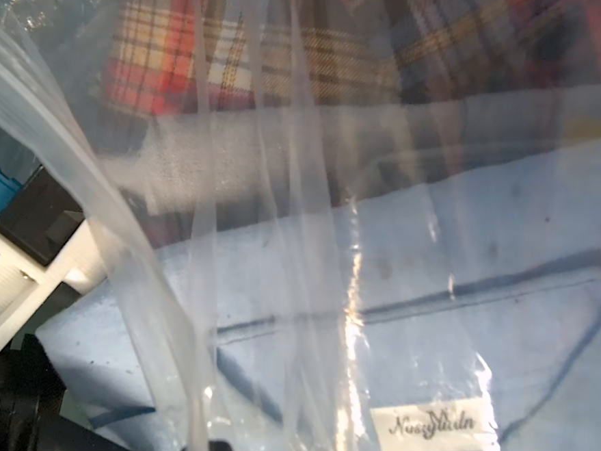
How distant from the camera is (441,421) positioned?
6.04 inches

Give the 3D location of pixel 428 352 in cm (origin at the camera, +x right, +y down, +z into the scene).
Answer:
(3.7, 3.6, 15.1)

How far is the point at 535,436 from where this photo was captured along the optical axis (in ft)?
0.492

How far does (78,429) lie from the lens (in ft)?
0.506

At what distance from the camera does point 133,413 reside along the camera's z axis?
0.160 metres

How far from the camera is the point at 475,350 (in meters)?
0.148

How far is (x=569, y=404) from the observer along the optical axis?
5.82 inches

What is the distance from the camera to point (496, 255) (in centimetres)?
14.6

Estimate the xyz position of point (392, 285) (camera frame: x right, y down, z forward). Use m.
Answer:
(0.026, 0.017, 0.152)

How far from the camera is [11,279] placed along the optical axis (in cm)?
14.1

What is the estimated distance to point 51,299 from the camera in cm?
15.1

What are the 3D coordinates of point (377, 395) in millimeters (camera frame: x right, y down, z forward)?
(23, 52, 159)
